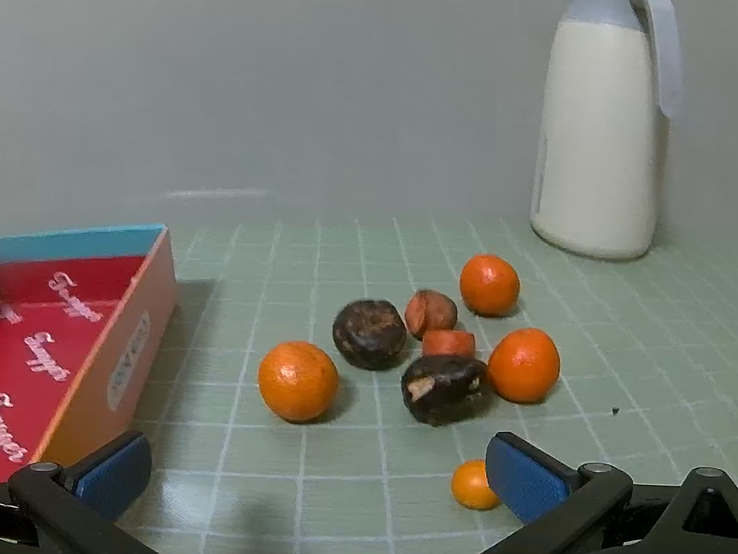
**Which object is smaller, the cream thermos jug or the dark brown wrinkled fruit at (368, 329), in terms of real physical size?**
dark brown wrinkled fruit

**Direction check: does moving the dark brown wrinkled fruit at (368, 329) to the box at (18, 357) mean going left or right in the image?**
left

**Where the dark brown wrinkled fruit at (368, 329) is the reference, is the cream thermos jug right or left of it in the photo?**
right

